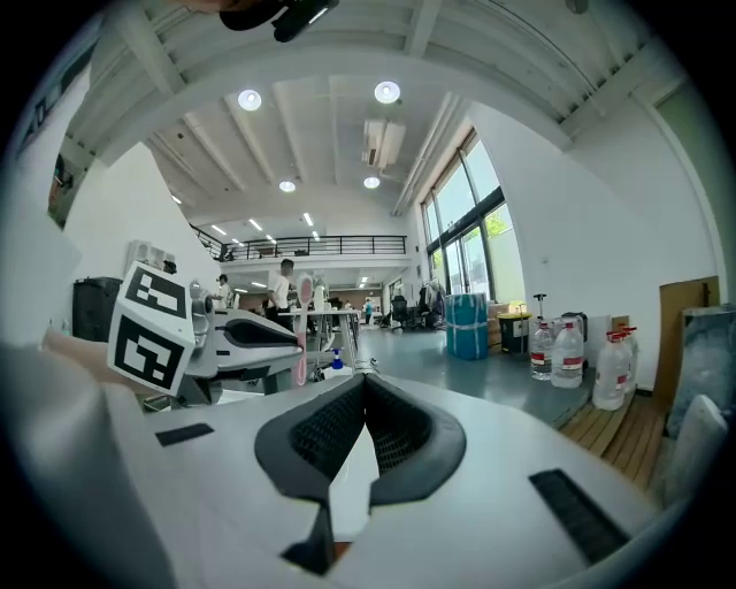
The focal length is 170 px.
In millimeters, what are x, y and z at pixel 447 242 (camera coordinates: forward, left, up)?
(4020, -1967, 1231)

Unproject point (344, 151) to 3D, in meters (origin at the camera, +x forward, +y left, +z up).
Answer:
(4.523, 0.762, 4.375)

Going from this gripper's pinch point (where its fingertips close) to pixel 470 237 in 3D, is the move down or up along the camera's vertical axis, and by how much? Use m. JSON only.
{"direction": "up", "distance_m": 1.195}

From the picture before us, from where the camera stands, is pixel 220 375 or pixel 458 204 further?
pixel 458 204

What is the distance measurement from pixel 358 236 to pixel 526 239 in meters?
5.13

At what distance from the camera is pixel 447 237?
395.4 cm

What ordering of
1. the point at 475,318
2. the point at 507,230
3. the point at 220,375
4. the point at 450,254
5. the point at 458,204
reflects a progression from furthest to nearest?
the point at 450,254
the point at 458,204
the point at 507,230
the point at 475,318
the point at 220,375

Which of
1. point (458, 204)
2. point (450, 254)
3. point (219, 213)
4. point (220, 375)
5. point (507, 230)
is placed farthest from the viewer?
point (219, 213)

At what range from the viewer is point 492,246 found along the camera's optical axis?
2.74 metres

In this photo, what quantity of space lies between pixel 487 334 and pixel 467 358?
1.348 feet

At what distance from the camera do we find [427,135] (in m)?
3.11

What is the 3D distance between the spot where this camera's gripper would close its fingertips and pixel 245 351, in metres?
0.12

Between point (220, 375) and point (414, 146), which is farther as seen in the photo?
point (414, 146)

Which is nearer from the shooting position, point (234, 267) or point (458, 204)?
point (458, 204)

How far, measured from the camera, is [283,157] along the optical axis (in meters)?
4.66

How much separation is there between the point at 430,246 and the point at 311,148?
15.791ft

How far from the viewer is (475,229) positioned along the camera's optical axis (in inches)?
122.22

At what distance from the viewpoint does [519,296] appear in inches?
87.66

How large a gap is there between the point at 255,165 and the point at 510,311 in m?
8.22

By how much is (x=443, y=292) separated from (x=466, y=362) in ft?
8.04

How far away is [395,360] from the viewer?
2.44 m

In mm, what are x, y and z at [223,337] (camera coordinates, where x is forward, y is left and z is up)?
(140, 144, -46)

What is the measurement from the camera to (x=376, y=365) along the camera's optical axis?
89.84 inches

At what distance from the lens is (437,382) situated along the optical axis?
1.58 metres

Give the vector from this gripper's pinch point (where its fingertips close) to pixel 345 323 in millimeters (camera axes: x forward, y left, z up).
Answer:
(1131, 162, -181)

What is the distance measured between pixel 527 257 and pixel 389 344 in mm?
2898

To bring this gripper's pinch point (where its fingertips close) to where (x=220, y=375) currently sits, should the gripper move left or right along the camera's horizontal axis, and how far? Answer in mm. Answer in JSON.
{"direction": "left", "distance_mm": 129}
